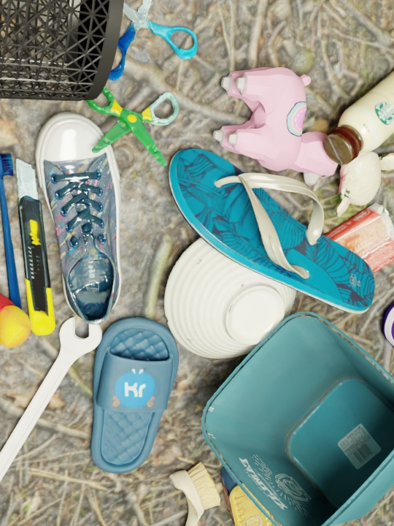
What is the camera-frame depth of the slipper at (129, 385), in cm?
81.6
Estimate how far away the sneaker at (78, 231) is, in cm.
72.2
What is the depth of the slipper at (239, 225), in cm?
76.2
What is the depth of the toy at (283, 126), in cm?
76.6
